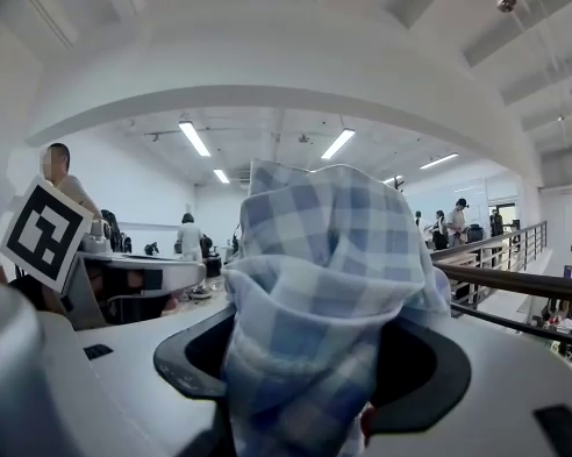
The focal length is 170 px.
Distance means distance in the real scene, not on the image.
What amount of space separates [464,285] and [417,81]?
207.2cm

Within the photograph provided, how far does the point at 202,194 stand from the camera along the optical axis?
19.501 ft

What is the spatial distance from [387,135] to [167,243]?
649.8cm

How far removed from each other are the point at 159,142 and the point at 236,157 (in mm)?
2024

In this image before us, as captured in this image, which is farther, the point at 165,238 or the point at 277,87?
the point at 165,238

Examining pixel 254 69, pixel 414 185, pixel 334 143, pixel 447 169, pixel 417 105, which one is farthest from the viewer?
pixel 414 185

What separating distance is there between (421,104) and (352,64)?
0.689 metres

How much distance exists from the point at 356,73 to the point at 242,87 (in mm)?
823

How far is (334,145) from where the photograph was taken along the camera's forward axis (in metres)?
2.934

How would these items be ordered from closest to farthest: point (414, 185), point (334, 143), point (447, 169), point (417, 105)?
point (417, 105)
point (334, 143)
point (447, 169)
point (414, 185)

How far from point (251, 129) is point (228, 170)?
2.509 meters

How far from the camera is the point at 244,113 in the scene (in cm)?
279.1

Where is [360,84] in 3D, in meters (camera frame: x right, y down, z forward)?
(0.511, -1.027, 0.936)

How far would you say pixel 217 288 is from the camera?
3801mm

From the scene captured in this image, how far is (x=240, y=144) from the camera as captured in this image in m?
3.959

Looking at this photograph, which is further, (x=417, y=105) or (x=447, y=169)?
(x=447, y=169)

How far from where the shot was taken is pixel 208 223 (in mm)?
6014

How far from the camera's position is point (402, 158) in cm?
493.6

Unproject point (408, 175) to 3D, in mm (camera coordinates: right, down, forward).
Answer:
(4364, -1886, 5162)

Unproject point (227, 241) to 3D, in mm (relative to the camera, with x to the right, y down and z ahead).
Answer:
(-2082, 464, 6138)

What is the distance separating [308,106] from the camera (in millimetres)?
1060

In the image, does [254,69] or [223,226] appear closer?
[254,69]

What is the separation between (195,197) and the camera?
5911mm
